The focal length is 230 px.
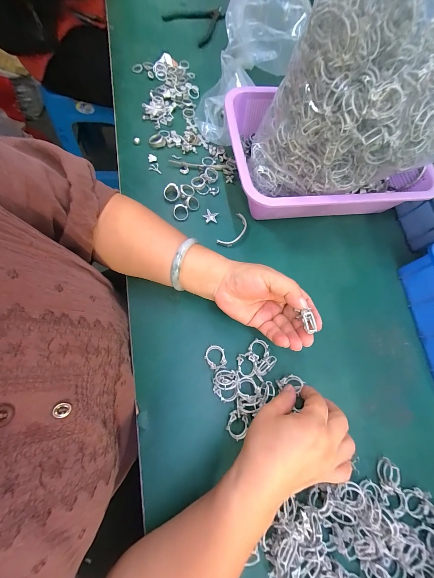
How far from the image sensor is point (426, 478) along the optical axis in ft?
0.925

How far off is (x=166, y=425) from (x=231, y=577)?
0.425 ft

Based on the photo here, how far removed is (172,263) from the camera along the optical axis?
27.1cm

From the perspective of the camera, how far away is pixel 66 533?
0.164 m

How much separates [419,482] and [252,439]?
23.9 centimetres

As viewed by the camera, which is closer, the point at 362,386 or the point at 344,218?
the point at 362,386

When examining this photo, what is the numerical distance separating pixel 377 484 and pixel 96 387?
0.332 meters

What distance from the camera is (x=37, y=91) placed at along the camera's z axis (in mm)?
1187

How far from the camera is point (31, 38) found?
0.582 metres

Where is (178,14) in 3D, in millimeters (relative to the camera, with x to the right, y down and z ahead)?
(-86, -617, 525)

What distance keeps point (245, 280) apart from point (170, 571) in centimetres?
24.7

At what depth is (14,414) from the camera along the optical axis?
160 mm

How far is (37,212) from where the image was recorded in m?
0.212

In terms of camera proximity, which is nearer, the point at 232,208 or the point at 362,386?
the point at 362,386

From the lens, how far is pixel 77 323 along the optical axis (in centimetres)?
19.9

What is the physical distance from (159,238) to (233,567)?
12.08 inches

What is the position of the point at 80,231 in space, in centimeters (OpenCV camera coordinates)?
(-14.3, -6.0, 24.6)

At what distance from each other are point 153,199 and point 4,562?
1.265 feet

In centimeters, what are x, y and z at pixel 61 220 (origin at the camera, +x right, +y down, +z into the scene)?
(-15.8, -6.9, 23.8)

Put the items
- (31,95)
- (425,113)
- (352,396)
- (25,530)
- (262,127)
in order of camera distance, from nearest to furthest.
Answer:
(25,530), (425,113), (352,396), (262,127), (31,95)

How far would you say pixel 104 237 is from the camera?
27.7 cm

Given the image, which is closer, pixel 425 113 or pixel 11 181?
pixel 11 181

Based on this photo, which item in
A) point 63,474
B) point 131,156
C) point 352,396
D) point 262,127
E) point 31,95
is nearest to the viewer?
point 63,474
